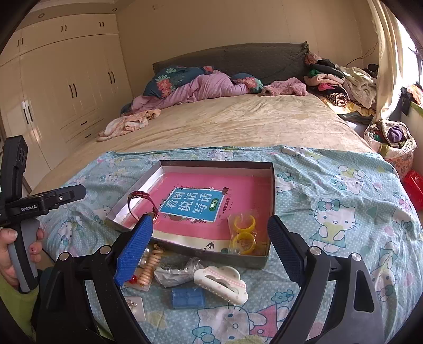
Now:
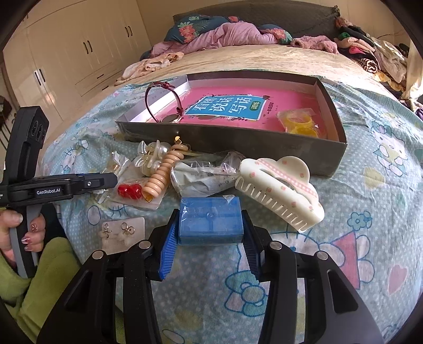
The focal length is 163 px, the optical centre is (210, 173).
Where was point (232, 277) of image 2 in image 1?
[196, 330]
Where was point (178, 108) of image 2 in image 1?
[153, 208]
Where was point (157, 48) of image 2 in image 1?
[137, 102]
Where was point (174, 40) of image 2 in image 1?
[152, 95]
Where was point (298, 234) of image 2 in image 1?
[235, 306]
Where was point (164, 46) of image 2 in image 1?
[142, 100]
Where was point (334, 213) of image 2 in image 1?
[262, 294]
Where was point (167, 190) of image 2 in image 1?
[152, 280]
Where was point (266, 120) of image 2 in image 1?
[220, 221]
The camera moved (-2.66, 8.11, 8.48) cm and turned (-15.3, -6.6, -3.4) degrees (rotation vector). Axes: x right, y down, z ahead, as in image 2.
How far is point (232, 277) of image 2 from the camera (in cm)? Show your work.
Same point in image 1: (196, 330)
Lens distortion: too large to triangulate
Depth by eye ≈ 9.9 cm
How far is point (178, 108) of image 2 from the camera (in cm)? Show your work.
Same point in image 1: (153, 208)
Lens distortion: too large to triangulate
Depth by eye ≈ 24.0 cm
